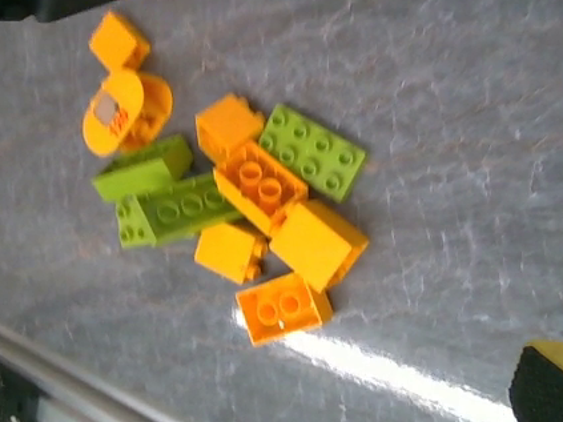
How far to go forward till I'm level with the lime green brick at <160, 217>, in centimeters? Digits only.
19.2
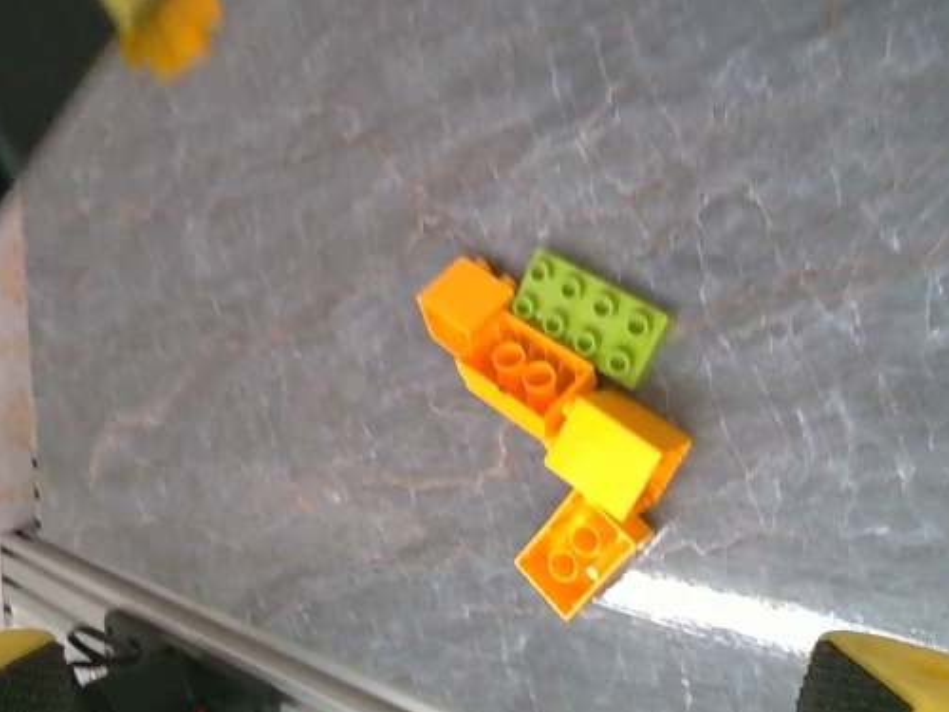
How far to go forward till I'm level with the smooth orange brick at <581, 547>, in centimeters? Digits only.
16.8
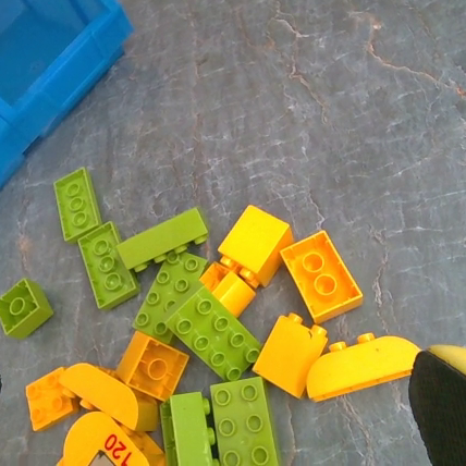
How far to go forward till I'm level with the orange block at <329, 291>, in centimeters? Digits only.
14.3
